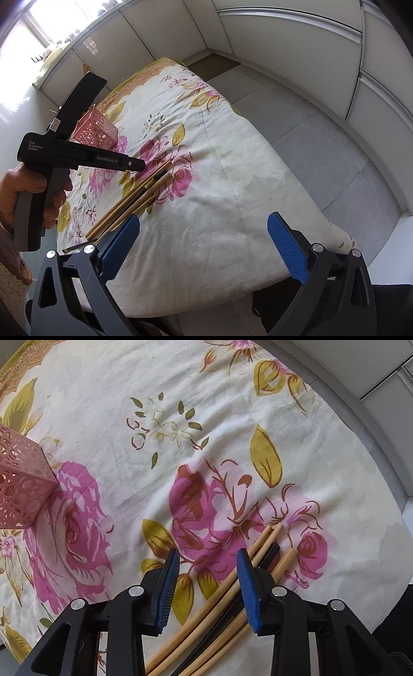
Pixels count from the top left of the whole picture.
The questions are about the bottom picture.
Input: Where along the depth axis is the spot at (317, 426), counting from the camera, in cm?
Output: 14.7 cm.
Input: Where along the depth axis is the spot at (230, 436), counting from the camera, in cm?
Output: 14.8 cm.
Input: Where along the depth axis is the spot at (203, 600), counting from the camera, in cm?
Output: 14.2 cm.
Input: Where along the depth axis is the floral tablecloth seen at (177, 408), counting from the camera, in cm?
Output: 15.1 cm.
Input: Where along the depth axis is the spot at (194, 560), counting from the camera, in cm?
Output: 14.4 cm.
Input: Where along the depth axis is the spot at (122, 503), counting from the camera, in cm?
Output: 14.8 cm.
